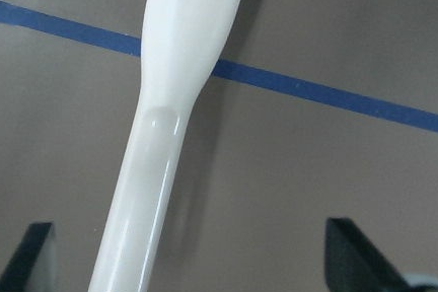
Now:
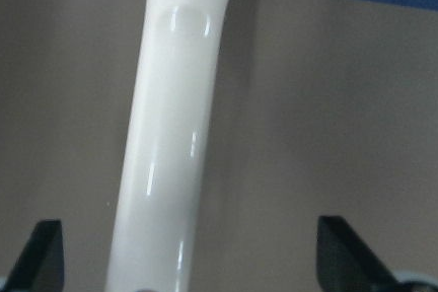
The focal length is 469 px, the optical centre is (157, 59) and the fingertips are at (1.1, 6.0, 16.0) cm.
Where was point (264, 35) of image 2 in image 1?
[227, 116]
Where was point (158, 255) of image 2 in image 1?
[127, 272]
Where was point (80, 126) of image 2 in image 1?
[82, 169]
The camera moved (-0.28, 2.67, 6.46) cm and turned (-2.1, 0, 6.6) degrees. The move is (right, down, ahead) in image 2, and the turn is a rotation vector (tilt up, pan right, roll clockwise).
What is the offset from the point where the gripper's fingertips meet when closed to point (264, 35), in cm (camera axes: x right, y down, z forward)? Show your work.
Same point in image 1: (227, 116)
Lens distortion: small
With the camera's turn undone = (227, 116) rotated by (2.1, 0, -6.6) degrees = (232, 90)
Parallax in y = 90 - 35 = 55 px
Pixels from centre = 90 - 59 = 31 px
Depth = (focal length × move down - pixels from centre × move ahead) / parallax = (469 × 2.67 - 31 × 6.46) / 55 = (1252.23 - 200.26) / 55 = 1051.97 / 55 = 19.1 cm
Right of the camera = (x - centre x) × depth / focal length = (264 - 157) × 19.1 / 469 = 4.4 cm
Down from the camera = (y - centre y) × depth / focal length = (35 - 59) × 19.1 / 469 = -1.0 cm
Offset = (right, down, depth) - fingertips = (4.4, -1.0, 19.1) - (1.1, 6.0, 16.0) = (3.3, -7.0, 3.1) cm
Between the fingers? no
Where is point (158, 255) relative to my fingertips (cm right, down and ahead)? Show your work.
Same point in image 1: (127, 272)
Lens distortion: small
With the camera's turn undone = (127, 272) rotated by (2.1, 0, -6.6) degrees = (151, 254)
Parallax in x = 151 - 158 = -7 px, too small to triangulate
Depth by eye ≈ 13.0 cm
Right of the camera = (x - centre x) × depth / focal length = (158 - 157) × 13.0 / 469 = 0.0 cm
Down from the camera = (y - centre y) × depth / focal length = (255 - 59) × 13.0 / 469 = 5.4 cm
Offset = (right, down, depth) - fingertips = (0.0, 5.4, 13.0) - (1.1, 6.0, 16.0) = (-1.1, -0.6, -3.0) cm
Between the fingers? maybe
